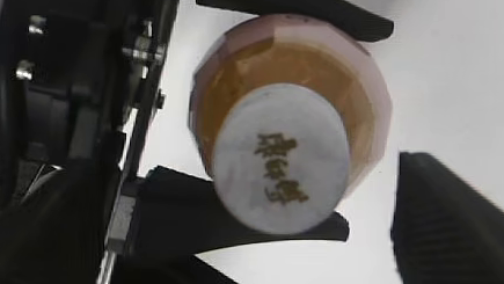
pre-approach TCP alignment for the white cap	0.01 m to the right, then 0.01 m up
the bottle from gripper fingertips	0.02 m
sensor-to-white cap distance	0.12 m
